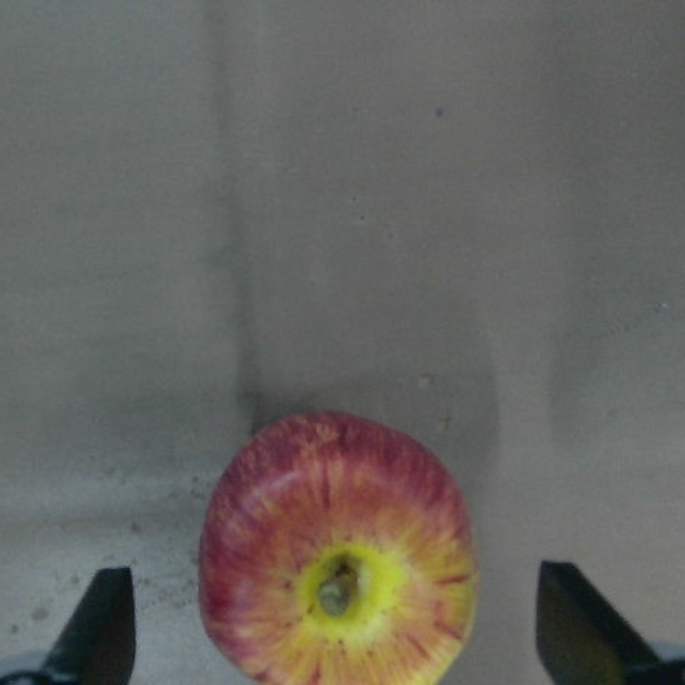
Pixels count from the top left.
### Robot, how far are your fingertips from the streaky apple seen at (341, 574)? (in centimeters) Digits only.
1.9

